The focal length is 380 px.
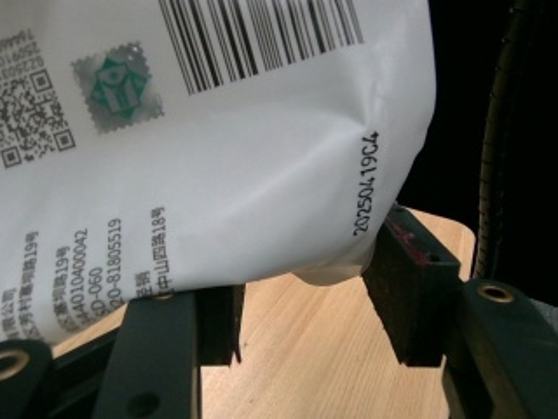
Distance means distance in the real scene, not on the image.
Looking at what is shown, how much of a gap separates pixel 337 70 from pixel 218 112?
0.021 metres

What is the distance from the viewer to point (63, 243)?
2.68 inches

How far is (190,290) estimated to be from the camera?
6.7cm

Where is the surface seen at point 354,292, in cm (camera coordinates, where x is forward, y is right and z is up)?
(28.1, 5.6, -6.1)

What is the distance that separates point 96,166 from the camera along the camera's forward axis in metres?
0.070

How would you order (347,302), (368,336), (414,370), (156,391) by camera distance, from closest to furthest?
(156,391), (414,370), (368,336), (347,302)

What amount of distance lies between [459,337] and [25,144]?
8.9 centimetres

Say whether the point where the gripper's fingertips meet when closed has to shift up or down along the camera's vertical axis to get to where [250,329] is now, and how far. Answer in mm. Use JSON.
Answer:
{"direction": "down", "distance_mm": 70}

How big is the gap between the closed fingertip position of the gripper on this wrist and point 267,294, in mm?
169

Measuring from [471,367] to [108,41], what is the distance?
0.283 feet

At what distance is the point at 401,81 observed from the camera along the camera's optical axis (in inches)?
2.48

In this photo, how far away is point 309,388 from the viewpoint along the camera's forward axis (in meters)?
0.211

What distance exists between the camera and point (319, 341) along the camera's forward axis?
0.240 metres

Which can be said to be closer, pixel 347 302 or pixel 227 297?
pixel 227 297

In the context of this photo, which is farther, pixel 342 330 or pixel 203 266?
pixel 342 330

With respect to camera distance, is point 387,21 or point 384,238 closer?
point 387,21

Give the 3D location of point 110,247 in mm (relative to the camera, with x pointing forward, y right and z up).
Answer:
(67, -30, -7)

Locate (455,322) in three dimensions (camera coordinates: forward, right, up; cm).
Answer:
(7.1, 3.3, -2.1)

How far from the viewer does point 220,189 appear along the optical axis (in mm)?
66

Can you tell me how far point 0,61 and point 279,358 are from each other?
20.4 centimetres

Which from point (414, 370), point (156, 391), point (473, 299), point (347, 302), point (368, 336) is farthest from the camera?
point (347, 302)

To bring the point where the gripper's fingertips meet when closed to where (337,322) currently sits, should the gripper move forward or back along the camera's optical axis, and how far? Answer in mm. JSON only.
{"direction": "forward", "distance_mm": 142}

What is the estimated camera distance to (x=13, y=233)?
0.069 meters

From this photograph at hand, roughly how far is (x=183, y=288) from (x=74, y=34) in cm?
4.9

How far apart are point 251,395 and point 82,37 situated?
0.193 metres

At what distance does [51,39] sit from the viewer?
6.5 centimetres

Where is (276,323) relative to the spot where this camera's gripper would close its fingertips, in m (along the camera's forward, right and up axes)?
(0.137, -0.008, -0.068)
